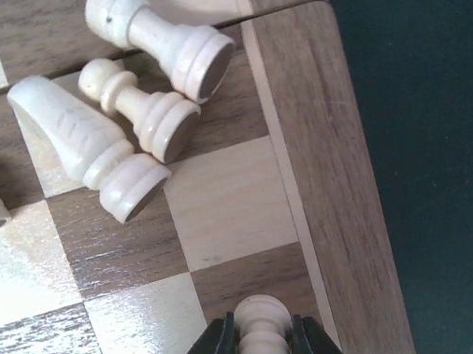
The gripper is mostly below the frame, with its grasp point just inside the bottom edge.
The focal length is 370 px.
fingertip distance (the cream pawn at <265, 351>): 0.5 inches
